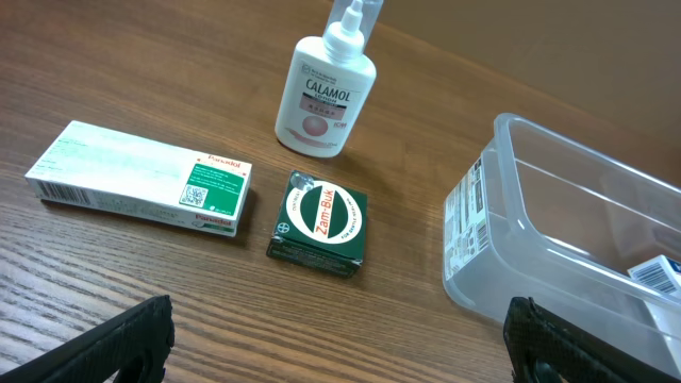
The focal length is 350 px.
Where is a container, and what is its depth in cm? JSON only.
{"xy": [559, 217], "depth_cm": 32.5}
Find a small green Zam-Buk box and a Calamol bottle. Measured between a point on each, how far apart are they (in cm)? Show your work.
Small green Zam-Buk box: at (320, 229), depth: about 23.2 cm
Calamol bottle: at (332, 72), depth: about 24.3 cm
Difference in the image plane: about 10.9 cm
Depth difference = 24.3 - 23.2 = 1.1 cm
Total distance = sqrt(difference in the image plane^2 + depth difference^2) = sqrt(10.9^2 + 1.1^2) = 11.0 cm
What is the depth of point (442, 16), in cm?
53.5
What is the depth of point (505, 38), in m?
0.544
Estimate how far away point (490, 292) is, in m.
0.234
